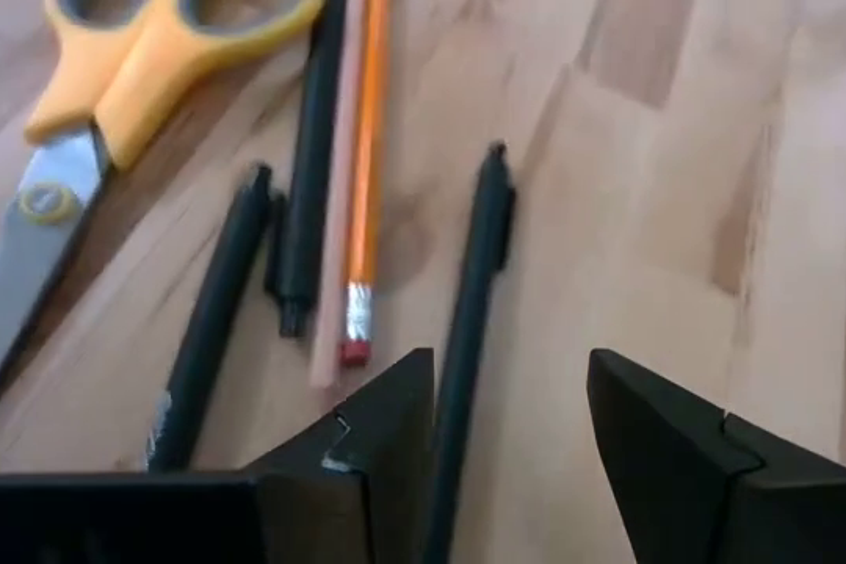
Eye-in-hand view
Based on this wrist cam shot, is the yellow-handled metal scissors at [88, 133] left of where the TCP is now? Yes.
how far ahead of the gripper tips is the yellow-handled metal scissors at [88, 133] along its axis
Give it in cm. About 4.4 centimeters.
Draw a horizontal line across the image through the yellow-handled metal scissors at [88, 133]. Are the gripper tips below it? Yes.
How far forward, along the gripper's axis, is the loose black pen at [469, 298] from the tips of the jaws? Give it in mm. About 42 millimeters.
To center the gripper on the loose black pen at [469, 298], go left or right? Left.
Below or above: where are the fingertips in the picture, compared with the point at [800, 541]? Above.
